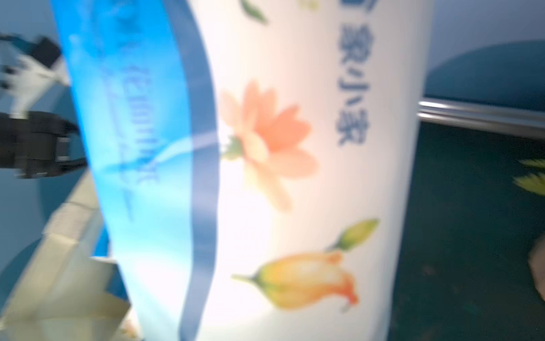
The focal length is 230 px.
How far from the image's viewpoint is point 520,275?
391 millimetres

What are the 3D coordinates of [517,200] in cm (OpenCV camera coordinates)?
(43.3, 5.0, 43.9)

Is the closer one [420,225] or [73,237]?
[73,237]

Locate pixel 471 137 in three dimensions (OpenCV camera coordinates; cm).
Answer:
(40.7, -6.1, 50.5)

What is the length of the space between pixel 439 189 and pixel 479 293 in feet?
0.563

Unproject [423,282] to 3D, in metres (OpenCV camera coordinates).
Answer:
(0.260, 0.181, 0.411)

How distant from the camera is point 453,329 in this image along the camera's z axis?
0.376 m

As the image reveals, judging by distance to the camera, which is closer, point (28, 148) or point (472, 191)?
point (28, 148)

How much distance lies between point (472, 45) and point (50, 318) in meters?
0.756

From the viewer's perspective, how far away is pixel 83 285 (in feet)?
1.064

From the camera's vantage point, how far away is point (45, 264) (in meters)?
0.291

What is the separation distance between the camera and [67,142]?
0.253m

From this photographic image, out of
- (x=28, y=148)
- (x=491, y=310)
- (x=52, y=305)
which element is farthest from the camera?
(x=491, y=310)

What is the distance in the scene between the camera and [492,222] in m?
0.430

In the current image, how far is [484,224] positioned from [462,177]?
0.286ft

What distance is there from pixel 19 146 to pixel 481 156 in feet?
2.380

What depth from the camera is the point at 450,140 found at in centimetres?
51.2

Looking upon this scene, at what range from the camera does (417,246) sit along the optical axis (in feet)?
1.433

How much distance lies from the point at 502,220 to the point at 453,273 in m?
0.127

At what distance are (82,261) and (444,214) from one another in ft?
2.034

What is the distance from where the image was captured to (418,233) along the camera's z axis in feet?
1.460

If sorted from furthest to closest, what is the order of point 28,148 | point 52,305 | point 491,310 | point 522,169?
point 522,169 > point 491,310 > point 52,305 > point 28,148

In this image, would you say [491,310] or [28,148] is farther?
[491,310]
